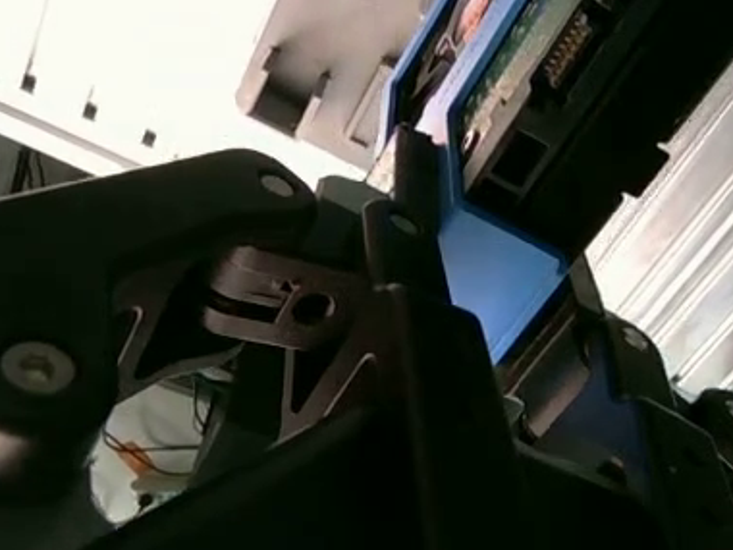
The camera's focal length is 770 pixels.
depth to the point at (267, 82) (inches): 19
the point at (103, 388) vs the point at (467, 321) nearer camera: point at (103, 388)
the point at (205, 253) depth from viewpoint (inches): 4
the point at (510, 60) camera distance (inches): 6
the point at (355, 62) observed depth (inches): 18
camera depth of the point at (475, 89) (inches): 6
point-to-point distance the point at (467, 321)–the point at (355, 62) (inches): 16
